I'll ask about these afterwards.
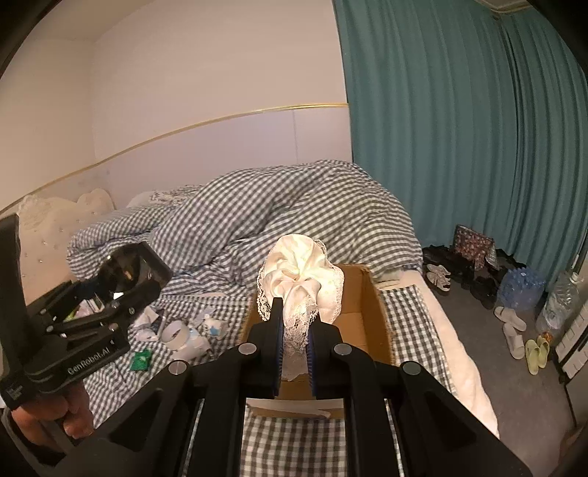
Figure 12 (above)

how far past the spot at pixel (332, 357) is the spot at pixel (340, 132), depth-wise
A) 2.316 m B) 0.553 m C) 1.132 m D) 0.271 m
C
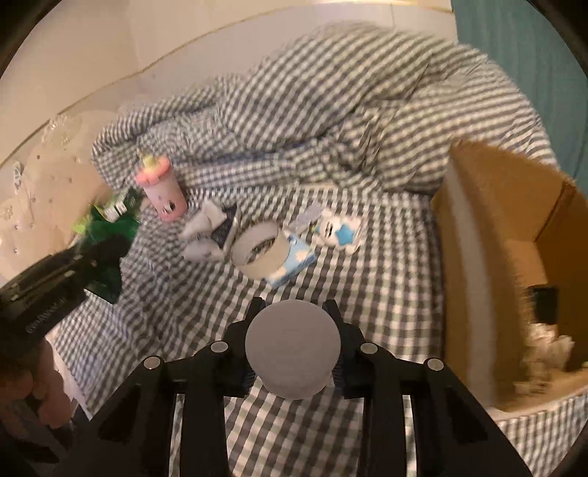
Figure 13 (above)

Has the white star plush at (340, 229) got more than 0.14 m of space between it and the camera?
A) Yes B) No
A
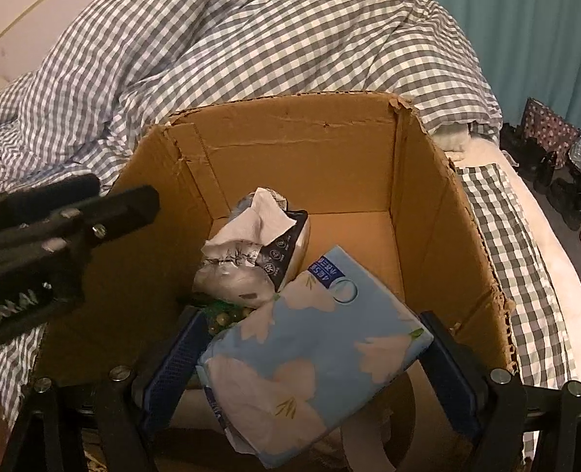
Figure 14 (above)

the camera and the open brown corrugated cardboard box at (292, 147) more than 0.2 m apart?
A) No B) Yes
B
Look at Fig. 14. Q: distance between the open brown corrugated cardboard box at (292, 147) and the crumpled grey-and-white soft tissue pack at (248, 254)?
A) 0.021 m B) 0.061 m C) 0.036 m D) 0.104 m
D
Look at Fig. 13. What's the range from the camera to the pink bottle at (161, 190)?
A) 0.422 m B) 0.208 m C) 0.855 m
A
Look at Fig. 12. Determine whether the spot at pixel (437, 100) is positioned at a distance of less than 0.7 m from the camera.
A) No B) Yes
A
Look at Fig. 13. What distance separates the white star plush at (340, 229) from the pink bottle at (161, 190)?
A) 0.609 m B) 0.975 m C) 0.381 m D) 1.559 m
C
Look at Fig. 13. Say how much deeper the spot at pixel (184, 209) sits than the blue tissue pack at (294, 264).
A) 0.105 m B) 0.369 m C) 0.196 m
C
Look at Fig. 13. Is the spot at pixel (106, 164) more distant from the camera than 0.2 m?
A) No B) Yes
B
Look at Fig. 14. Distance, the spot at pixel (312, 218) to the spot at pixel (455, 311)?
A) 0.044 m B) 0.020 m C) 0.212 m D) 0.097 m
C
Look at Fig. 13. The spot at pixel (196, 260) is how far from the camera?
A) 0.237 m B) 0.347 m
B
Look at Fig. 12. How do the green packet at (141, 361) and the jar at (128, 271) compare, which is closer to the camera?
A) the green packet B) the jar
B
